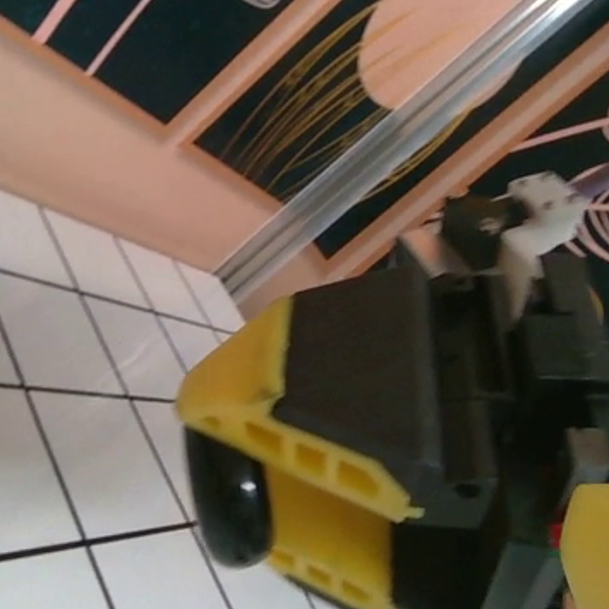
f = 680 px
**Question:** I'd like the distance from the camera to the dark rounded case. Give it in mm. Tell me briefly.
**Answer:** The camera is separated from the dark rounded case by 169 mm.

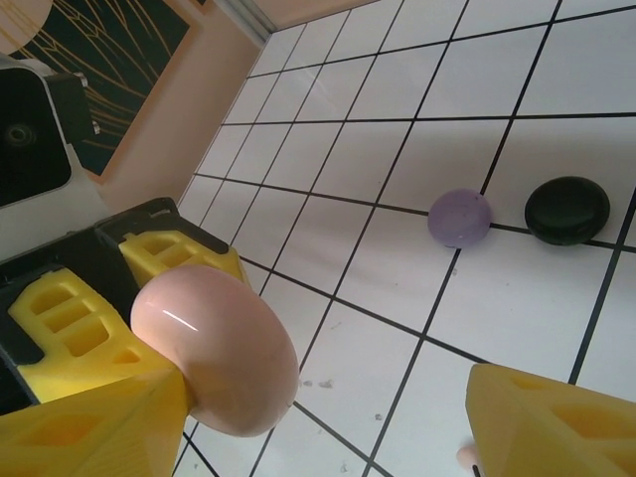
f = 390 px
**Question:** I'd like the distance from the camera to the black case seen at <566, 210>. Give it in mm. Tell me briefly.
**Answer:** The camera is separated from the black case seen at <566, 210> by 256 mm.

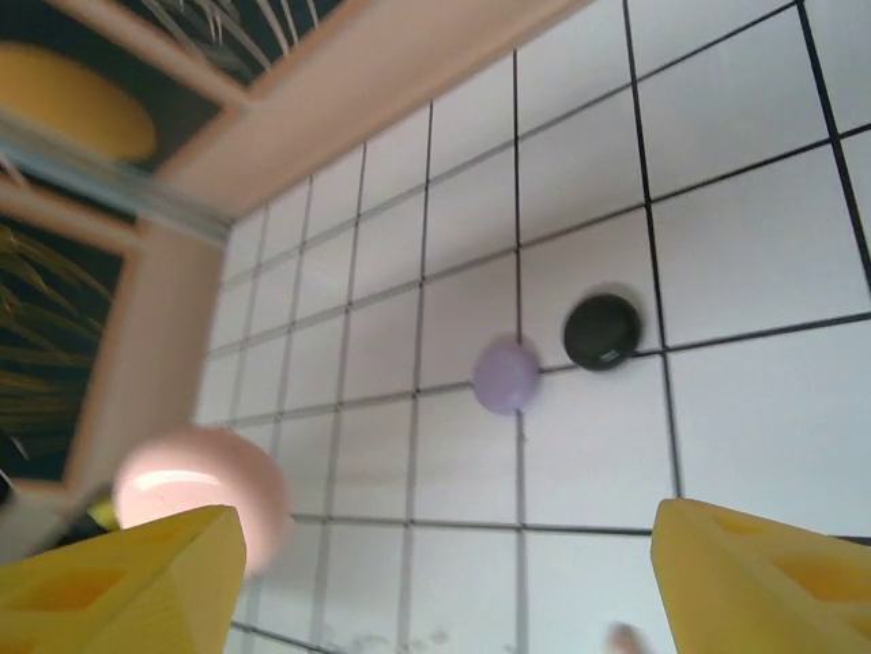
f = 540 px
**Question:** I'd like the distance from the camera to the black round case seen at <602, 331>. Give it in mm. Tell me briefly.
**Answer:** The camera is separated from the black round case seen at <602, 331> by 321 mm.

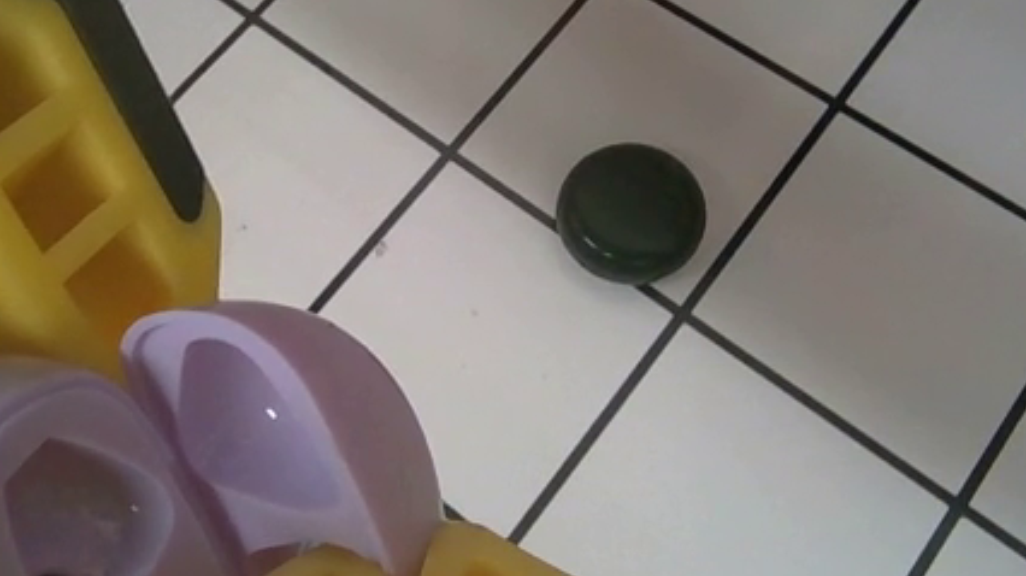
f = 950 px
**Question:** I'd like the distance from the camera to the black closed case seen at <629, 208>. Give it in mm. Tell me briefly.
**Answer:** The camera is separated from the black closed case seen at <629, 208> by 316 mm.

